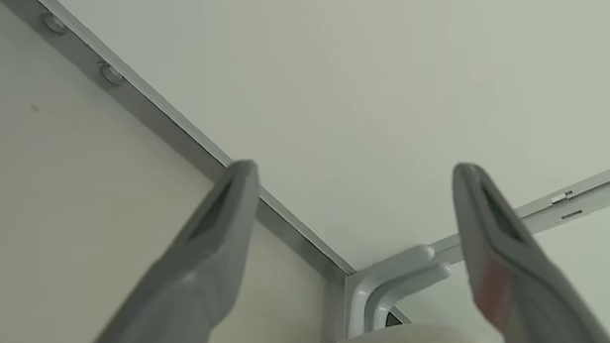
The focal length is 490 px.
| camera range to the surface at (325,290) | 962 millimetres |
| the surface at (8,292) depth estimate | 520 millimetres |
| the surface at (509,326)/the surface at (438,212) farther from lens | the surface at (438,212) |
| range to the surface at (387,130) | 712 millimetres |
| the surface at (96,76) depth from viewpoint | 735 millimetres |
